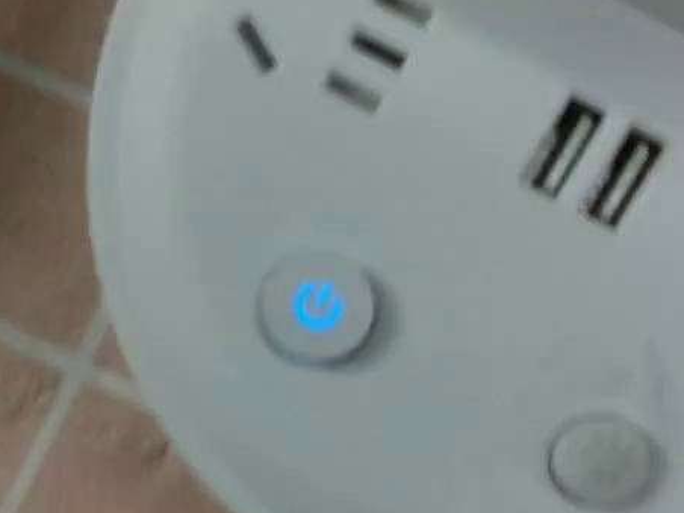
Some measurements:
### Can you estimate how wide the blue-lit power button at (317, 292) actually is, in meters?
Somewhere near 0.016 meters.

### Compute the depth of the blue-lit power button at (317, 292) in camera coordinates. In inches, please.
Somewhere near 7.3 inches.

